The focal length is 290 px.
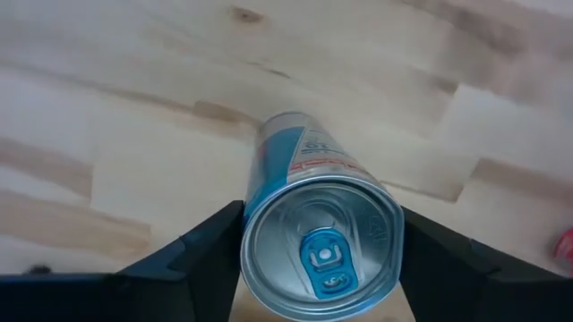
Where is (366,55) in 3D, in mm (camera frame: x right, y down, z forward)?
(53, -74, 198)

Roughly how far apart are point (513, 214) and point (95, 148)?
34.3 centimetres

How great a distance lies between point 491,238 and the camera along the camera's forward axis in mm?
253

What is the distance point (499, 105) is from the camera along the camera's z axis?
0.212 meters

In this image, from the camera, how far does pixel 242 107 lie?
20.8 cm

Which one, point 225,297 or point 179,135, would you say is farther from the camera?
point 179,135

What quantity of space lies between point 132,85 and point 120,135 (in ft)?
0.128

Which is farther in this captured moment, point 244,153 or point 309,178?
point 244,153

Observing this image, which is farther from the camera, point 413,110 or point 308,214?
point 413,110

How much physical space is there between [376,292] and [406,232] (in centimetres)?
2.5

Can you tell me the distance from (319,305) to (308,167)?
4.8 centimetres

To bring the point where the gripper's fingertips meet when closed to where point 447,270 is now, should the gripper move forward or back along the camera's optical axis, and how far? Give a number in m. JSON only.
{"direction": "back", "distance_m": 0.039}

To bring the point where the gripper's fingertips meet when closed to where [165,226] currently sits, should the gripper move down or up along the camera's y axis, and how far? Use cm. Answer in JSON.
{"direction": "down", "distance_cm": 3.3}

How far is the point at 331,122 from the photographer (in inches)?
8.40

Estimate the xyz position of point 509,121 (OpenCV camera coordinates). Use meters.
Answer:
(0.167, -0.032, 0.217)

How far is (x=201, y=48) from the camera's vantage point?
19.4 centimetres

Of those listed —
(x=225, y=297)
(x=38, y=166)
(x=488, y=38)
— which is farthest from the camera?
(x=38, y=166)

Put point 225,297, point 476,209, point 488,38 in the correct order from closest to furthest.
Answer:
point 225,297
point 488,38
point 476,209

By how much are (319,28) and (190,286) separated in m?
0.180

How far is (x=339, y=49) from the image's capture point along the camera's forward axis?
196mm

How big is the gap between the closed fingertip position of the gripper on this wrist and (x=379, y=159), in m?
0.131

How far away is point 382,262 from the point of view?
98 millimetres

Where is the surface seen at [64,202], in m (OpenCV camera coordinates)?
(-0.180, 0.031, 0.230)

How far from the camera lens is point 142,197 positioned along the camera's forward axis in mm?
230

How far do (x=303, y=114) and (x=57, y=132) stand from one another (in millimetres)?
180

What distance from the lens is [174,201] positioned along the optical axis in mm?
232

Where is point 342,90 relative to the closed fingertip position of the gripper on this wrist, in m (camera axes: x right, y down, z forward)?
(0.028, -0.071, 0.096)
